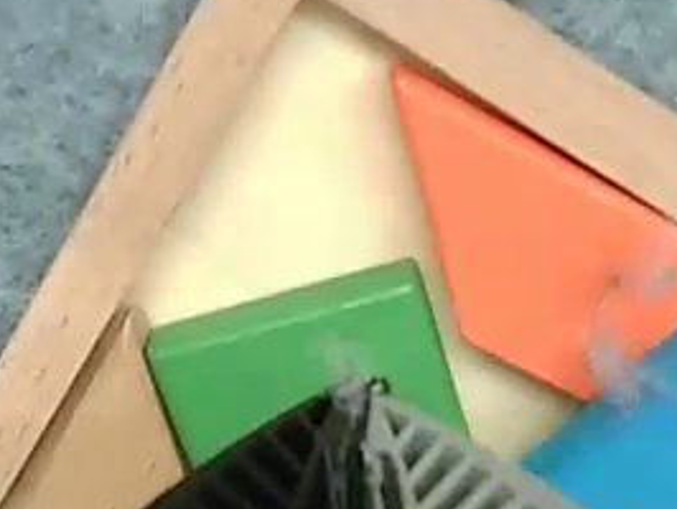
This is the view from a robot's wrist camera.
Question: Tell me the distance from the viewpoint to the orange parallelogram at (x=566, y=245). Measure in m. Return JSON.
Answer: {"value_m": 0.137}

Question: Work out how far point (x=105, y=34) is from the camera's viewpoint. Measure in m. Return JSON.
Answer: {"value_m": 0.140}

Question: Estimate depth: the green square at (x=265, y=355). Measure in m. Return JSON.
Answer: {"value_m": 0.142}

